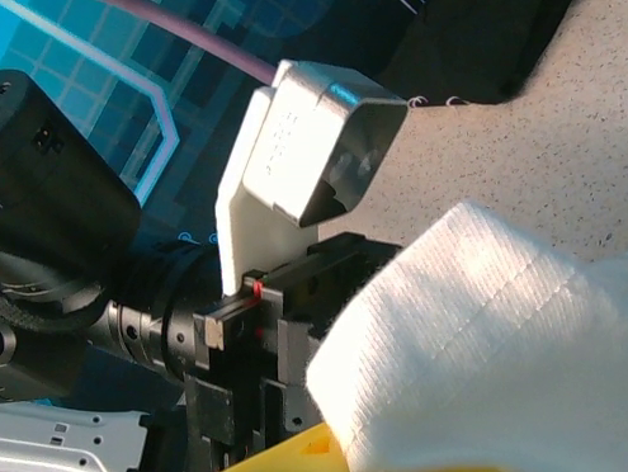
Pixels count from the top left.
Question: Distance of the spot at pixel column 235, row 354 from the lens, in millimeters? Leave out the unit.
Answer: 151

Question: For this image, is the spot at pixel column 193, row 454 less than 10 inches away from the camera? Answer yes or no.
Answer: Yes

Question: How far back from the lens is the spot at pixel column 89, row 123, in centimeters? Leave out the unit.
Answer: 63.6

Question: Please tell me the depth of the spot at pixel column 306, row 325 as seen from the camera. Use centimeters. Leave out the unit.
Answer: 13.9

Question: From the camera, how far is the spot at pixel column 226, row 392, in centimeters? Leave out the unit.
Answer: 14.0

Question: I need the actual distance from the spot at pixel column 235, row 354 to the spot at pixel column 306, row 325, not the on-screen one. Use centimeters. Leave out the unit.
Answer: 2.7

